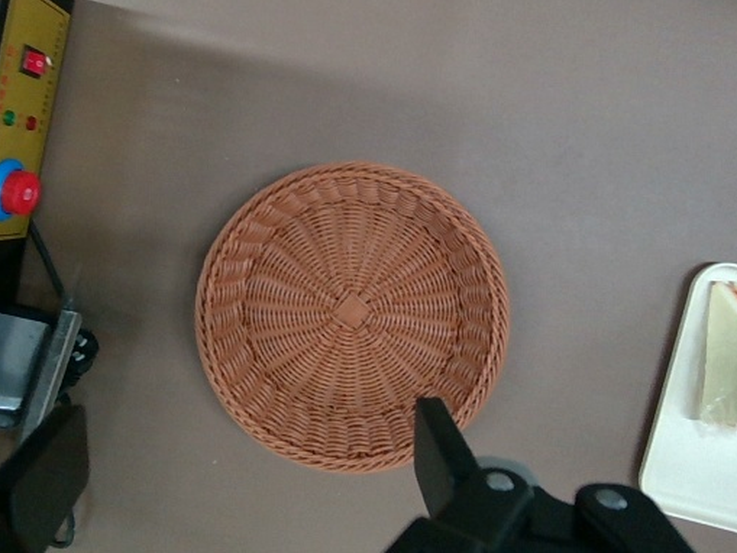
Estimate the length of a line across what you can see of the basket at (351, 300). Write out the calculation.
True size ≈ 29.2 cm
Edge pixels: (219, 396), (484, 233)
Size in pixels = √((484 - 219)² + (396 - 233)²) = 311 px
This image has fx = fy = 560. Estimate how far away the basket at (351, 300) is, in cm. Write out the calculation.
Depth = focal length × true size / size in pixels = 560 × 29.2 / 311 = 52.6 cm
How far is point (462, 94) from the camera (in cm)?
57.6
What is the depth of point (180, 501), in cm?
58.5
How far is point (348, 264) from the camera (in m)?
0.568
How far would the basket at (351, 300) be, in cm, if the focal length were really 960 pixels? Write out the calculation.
Depth = focal length × true size / size in pixels = 960 × 29.2 / 311 = 90.1 cm
